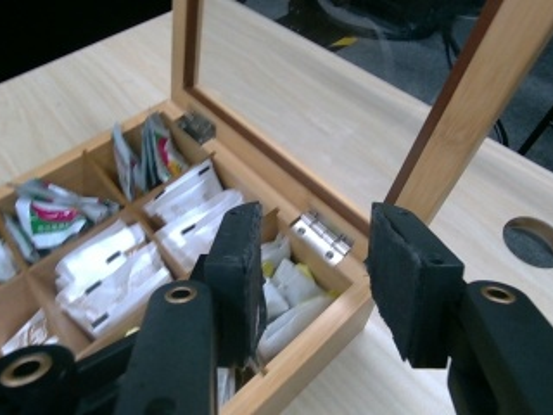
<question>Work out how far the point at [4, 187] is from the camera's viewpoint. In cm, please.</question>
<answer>26.3 centimetres.</answer>
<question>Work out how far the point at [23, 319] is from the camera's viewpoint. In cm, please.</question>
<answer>24.3 centimetres.</answer>
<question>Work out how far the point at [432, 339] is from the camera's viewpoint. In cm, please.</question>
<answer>7.5 centimetres.</answer>
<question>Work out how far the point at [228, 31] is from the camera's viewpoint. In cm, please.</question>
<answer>24.9 centimetres.</answer>
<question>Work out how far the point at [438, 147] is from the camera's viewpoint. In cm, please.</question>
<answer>16.3 centimetres.</answer>
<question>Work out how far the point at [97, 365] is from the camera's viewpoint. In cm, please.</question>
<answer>6.3 centimetres.</answer>
